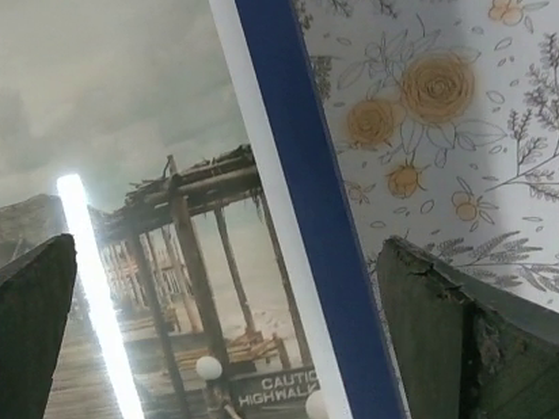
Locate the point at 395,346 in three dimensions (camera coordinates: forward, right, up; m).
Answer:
(0.139, 0.029, -0.035)

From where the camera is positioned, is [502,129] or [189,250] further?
[502,129]

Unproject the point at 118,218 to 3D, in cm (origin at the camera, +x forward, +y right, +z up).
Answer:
(24.3, -7.5, -0.4)

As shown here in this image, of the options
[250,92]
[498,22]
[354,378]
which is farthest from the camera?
[498,22]

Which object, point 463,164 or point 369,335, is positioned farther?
point 463,164

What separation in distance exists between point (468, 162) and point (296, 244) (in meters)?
0.137

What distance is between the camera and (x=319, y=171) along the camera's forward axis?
20.7 cm

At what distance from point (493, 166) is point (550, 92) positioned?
0.047 metres

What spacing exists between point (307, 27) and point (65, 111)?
15.7 cm

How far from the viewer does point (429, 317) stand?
0.117 meters

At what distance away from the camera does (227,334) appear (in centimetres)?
24.6

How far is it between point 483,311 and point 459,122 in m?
0.227

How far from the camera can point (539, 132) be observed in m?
0.291

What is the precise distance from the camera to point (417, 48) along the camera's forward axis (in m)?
0.303

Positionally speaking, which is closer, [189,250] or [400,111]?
[189,250]

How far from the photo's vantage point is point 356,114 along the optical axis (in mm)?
322

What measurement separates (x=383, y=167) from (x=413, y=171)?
1.7 cm

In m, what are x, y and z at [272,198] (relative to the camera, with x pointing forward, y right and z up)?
(0.217, -0.003, 0.005)

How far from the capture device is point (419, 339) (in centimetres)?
12.2

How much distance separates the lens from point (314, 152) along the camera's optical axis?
0.205 m

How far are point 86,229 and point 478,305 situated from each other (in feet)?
0.641

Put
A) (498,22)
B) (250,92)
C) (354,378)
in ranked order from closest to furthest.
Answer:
(250,92)
(354,378)
(498,22)

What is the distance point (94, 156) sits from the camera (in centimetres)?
23.8
